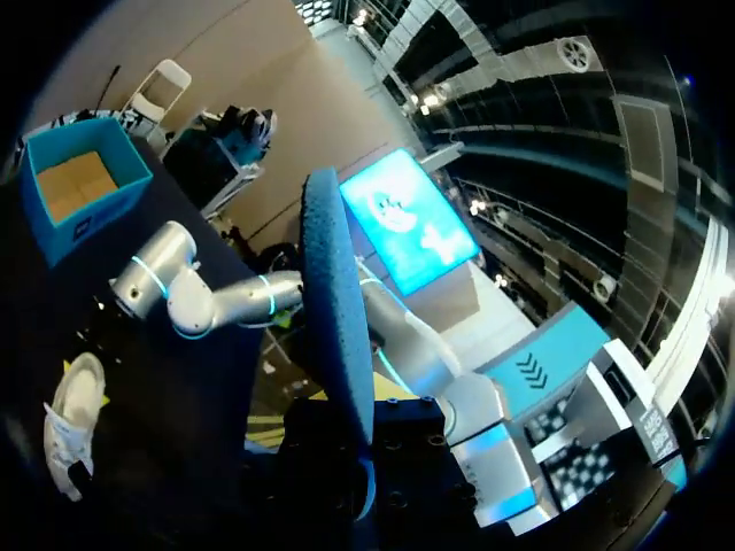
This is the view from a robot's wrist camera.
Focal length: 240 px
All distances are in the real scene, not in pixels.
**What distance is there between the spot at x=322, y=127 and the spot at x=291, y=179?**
roughly 0.56m

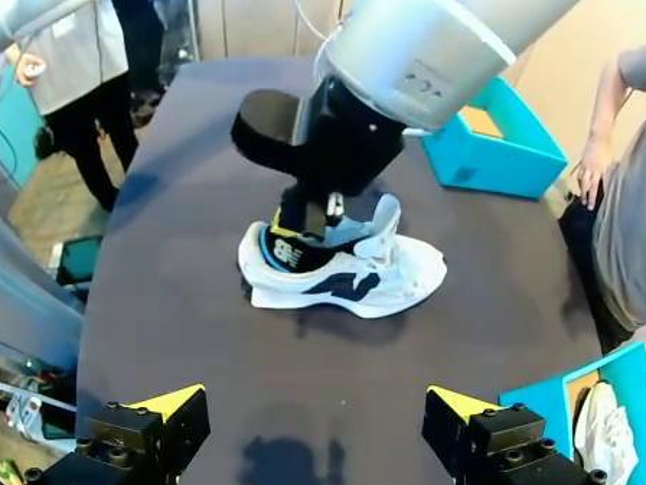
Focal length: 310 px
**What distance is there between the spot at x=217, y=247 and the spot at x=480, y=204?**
roughly 0.51m

